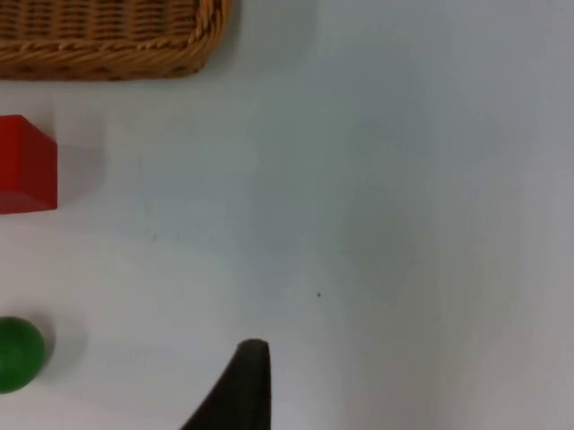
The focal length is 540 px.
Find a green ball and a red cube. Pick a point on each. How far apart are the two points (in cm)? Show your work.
Green ball: pixel (22, 345), depth ≈ 32.2 cm
Red cube: pixel (29, 152), depth ≈ 34.1 cm
Difference in the image plane ≈ 11.5 cm
Depth difference = 34.1 - 32.2 = 1.9 cm
Total distance = √(difference in the image plane² + depth difference²) = √(11.5² + 1.9²) = 11.7 cm
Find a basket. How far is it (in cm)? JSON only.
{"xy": [182, 40], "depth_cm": 31.9}
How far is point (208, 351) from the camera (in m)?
0.34
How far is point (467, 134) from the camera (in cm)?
37.5
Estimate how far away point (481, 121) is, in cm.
37.7
